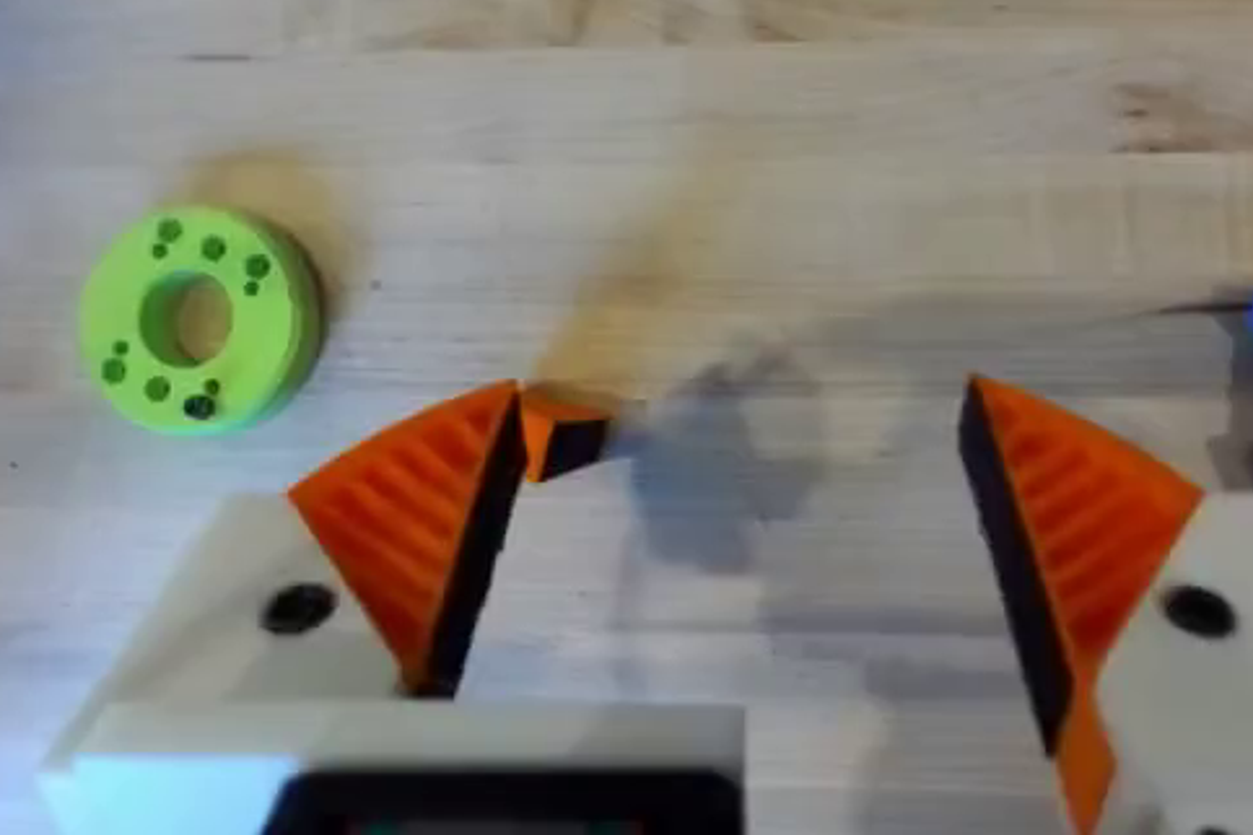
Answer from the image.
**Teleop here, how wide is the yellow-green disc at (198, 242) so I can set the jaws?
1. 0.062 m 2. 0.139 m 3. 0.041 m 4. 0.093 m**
4.

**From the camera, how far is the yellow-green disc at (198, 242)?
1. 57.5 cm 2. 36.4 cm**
2.

